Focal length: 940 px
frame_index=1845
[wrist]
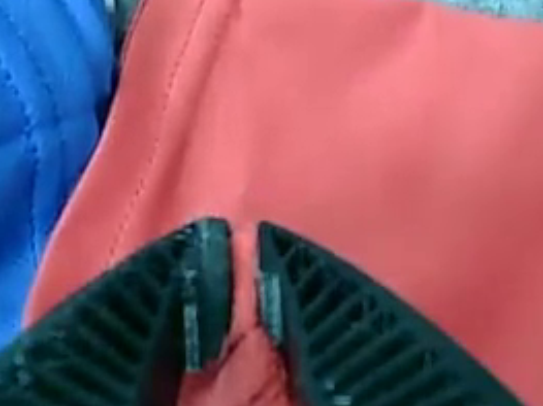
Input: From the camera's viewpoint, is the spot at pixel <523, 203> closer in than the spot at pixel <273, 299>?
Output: no
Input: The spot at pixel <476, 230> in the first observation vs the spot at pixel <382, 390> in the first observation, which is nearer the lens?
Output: the spot at pixel <382, 390> in the first observation
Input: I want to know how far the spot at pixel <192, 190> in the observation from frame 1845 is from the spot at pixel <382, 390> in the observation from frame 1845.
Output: approximately 9.3 cm
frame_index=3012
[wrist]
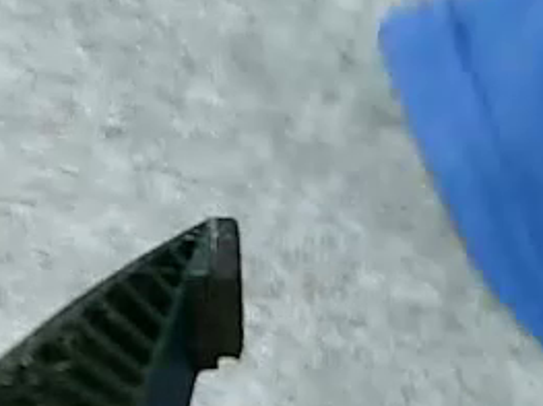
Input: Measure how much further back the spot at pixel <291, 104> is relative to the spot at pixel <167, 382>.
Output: approximately 9.0 cm
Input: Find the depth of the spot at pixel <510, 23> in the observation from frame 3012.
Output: approximately 18.9 cm
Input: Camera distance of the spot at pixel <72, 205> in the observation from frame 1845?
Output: approximately 18.1 cm
